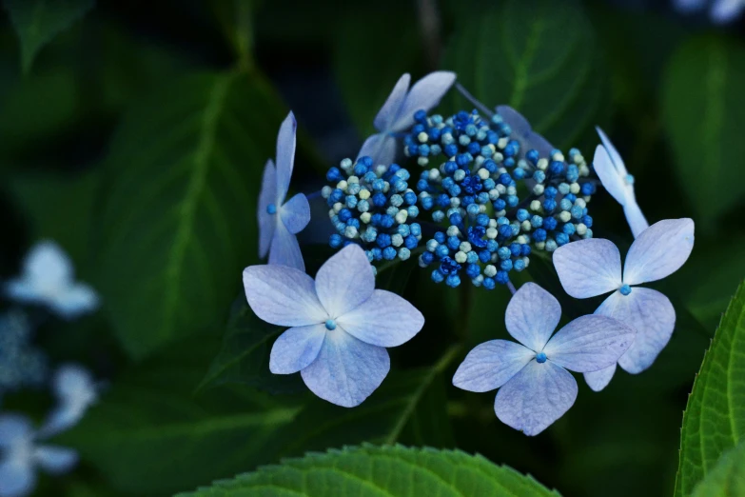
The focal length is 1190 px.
Camera-to-blue flower bud cluster seen at (494, 198) range?
[A] 14.8 centimetres [B] 23.9 centimetres
[B]
Estimate the depth separation of the green leaf seen at (185, 204) relative to the hydrangea flower seen at (331, 325).
[A] 11.6 centimetres [B] 6.2 centimetres [C] 21.5 centimetres
[A]
Tell me how far into the scene the green leaf in foreground seen at (381, 476) sits, measured from the camera.
[A] 39.4 centimetres [B] 12.9 centimetres [C] 68.9 centimetres [D] 22.5 centimetres
[D]
Looking at this photo, what's the depth of the pale blue sterile floret seen at (540, 360)?
[A] 37.7 centimetres [B] 22.0 centimetres [C] 12.9 centimetres
[B]
How far apart are the hydrangea flower seen at (331, 325) and the green leaf in foreground seen at (381, 476) in real space, point to point?
[A] 6.7 centimetres [B] 3.0 centimetres
[B]
I wonder if the spot at (501, 57) is further away from the camera than the pale lavender petal seen at (264, 206).
[A] No [B] Yes
[B]
how far away is the spot at (167, 365) from the camera in this shot
[A] 21.0 centimetres [B] 33.3 centimetres
[B]
